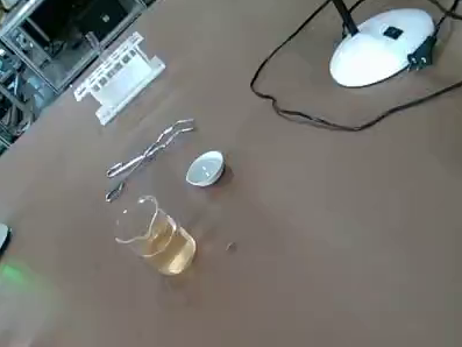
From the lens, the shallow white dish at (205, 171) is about 72 cm away.
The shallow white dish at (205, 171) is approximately 7 cm in width.
